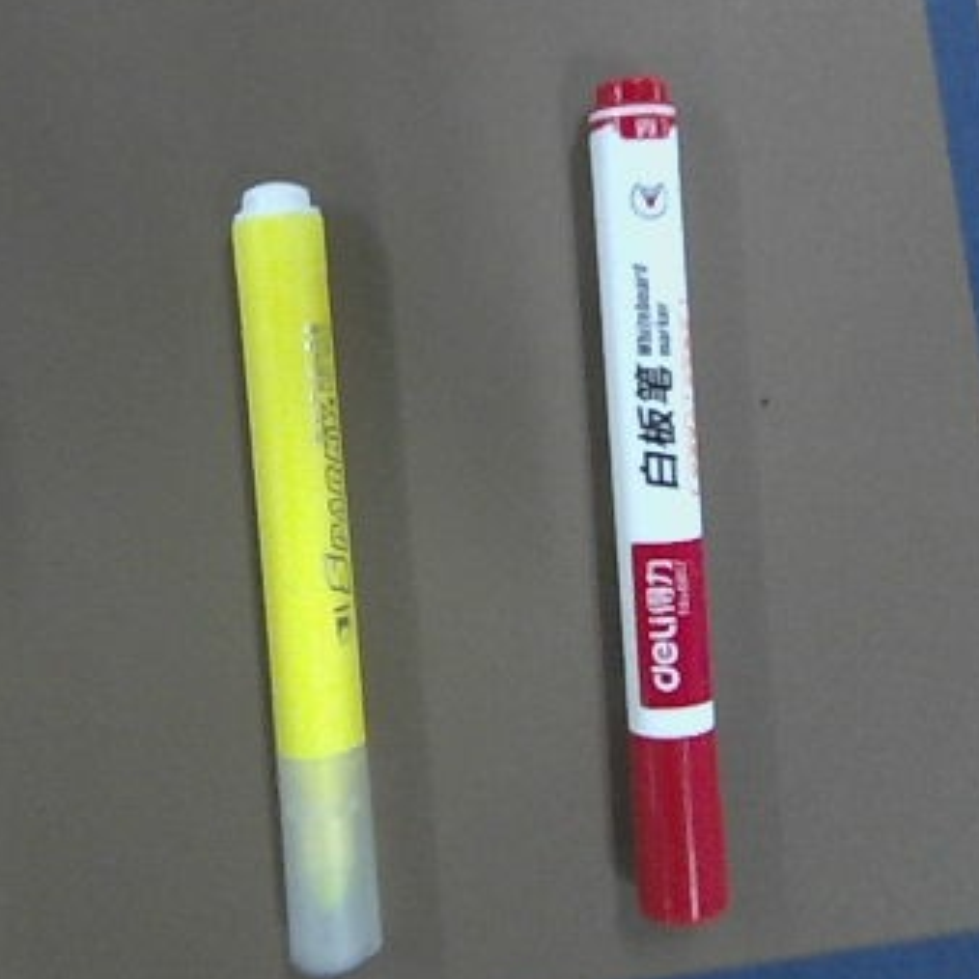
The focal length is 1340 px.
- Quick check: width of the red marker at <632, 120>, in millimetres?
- approx. 14 mm
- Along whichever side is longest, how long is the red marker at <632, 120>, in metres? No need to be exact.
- approx. 0.14 m
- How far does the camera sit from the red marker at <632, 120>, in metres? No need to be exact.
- approx. 0.23 m
